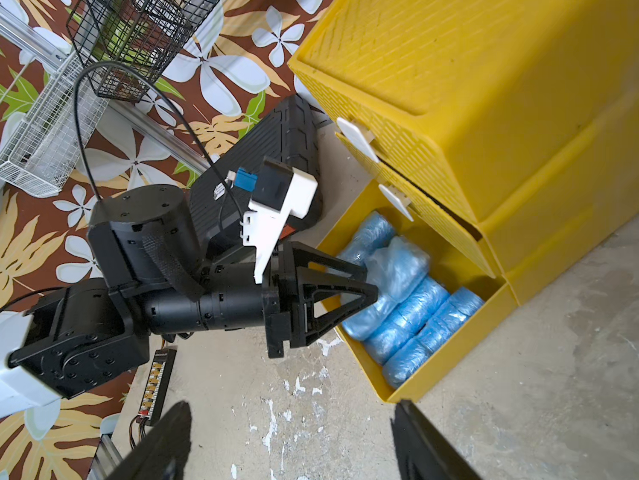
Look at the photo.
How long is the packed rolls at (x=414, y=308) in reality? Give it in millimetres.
I make the packed rolls at (x=414, y=308) about 93 millimetres.
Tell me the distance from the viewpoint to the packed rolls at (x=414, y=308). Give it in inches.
I'd estimate 11.2 inches.
